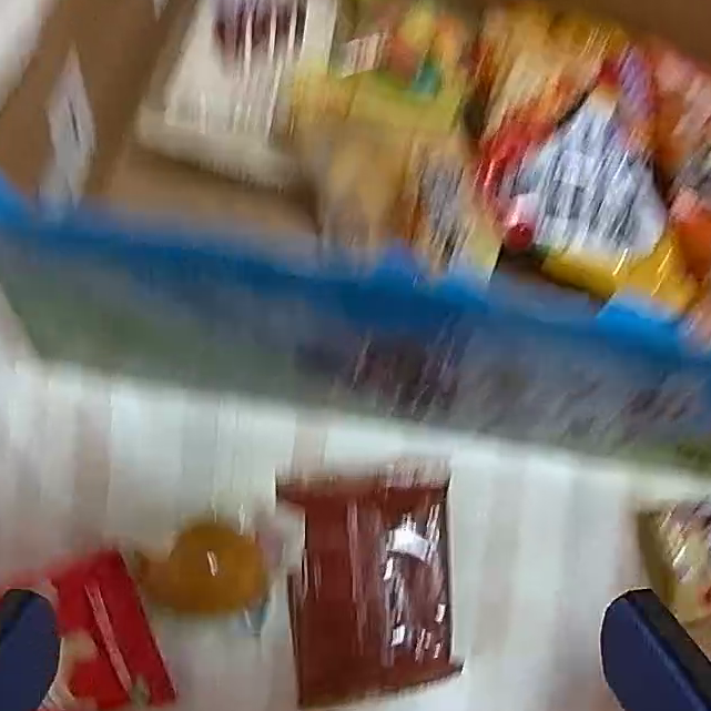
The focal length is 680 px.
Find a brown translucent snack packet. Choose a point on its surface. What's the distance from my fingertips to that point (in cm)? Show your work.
Where the fingertips would meet: at (325, 571), depth ≈ 13.1 cm
Brown translucent snack packet: at (368, 597), depth ≈ 24.3 cm
Forward = object depth - fingertip depth = 24.3 - 13.1 = 11.2 cm
Right of the fingertips ≈ 1.6 cm
Down from the fingertips ≈ 4.0 cm
Total distance = √(forward² + right² + down²) = √(11.2² + 1.6² + 4.0²) = 12.0 cm
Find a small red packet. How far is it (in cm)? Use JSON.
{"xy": [110, 662], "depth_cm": 22.0}
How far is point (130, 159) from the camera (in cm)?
26.3
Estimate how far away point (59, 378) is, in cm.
24.3
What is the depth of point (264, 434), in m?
0.251
